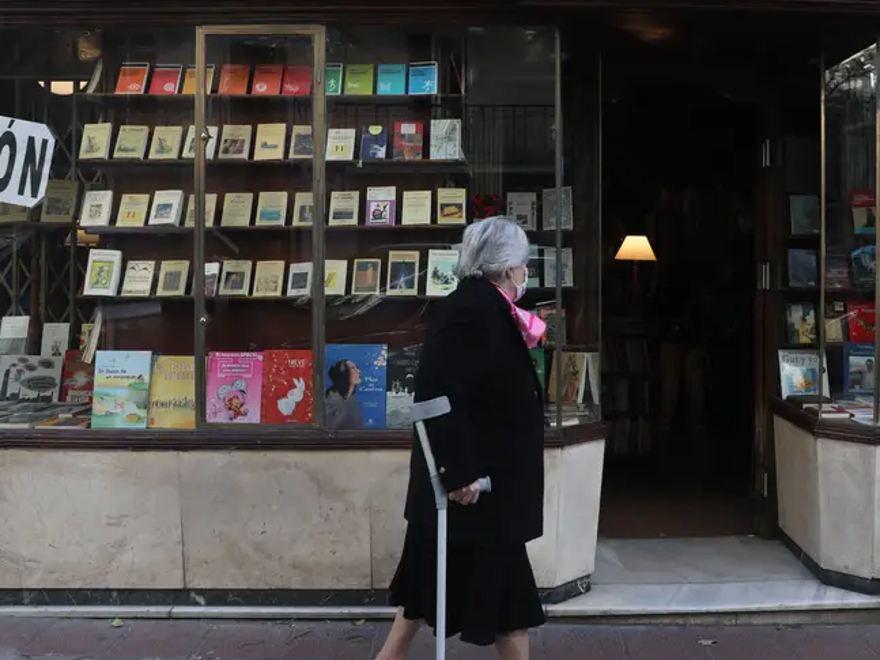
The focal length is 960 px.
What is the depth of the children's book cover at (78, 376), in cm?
569.9
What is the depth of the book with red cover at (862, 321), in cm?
576.2
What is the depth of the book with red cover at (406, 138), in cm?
566.8
